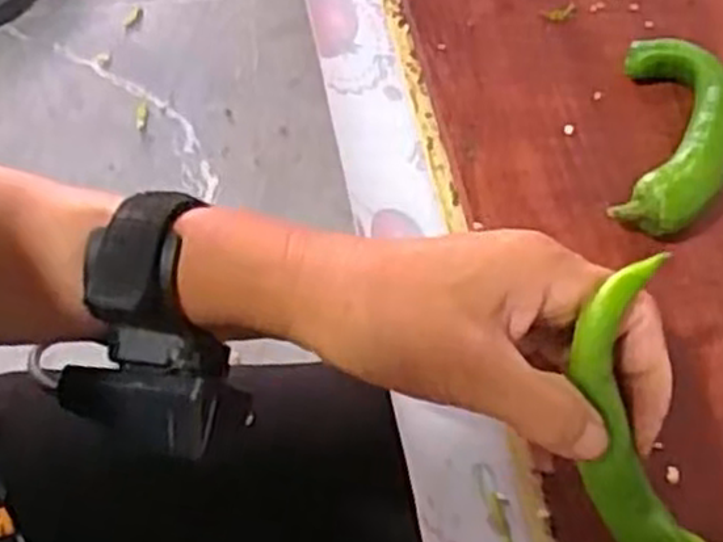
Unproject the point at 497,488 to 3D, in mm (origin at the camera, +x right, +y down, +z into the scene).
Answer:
(53, 83, 371)

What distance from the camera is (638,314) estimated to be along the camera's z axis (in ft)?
1.030

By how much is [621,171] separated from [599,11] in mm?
97

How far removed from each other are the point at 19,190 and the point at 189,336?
0.084 metres

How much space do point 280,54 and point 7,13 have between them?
38.1cm

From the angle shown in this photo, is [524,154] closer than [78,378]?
No

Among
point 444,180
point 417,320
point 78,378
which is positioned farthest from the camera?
point 444,180

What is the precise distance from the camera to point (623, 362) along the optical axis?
31.8 cm

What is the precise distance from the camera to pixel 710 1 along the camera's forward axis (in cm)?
46.3

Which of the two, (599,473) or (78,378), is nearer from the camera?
(599,473)

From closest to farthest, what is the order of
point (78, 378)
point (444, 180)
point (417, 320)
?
1. point (417, 320)
2. point (78, 378)
3. point (444, 180)

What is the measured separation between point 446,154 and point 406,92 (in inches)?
1.64

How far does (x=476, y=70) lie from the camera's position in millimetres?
445

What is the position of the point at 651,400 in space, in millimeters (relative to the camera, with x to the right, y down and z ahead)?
(97, 43, 317)

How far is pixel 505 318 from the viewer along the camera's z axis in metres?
0.307

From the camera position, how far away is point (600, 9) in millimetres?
461

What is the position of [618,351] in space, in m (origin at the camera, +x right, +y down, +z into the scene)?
(0.086, 0.026, 0.317)

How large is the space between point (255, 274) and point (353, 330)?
0.039 m

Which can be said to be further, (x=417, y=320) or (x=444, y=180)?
(x=444, y=180)

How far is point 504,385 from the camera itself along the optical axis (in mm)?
299

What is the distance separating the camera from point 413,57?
17.92 inches

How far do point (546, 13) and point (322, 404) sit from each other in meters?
0.248

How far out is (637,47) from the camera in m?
0.432
